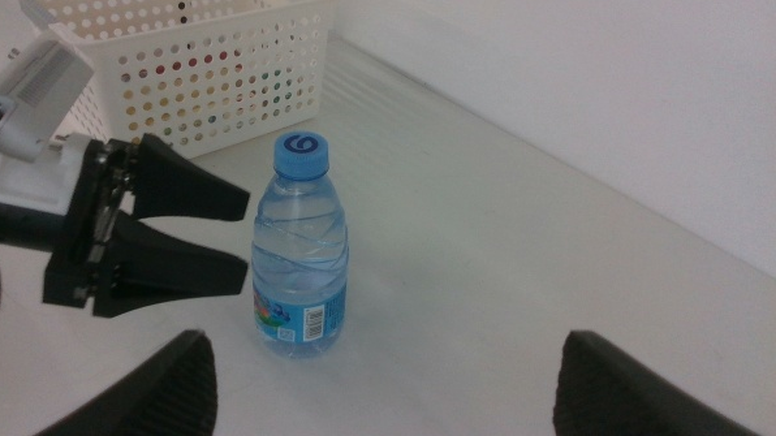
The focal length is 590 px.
Input: Looking down the gripper's axis, how far ahead of the tips is the bottle @ (301, 250)?
(1) 153 mm
(2) 221 mm
Output: 2
Input: To get my fingers lined up with the bottle @ (301, 250), which way and how far do I move sideways?
(1) 42 mm to the left
(2) 42 mm to the right
Output: 1
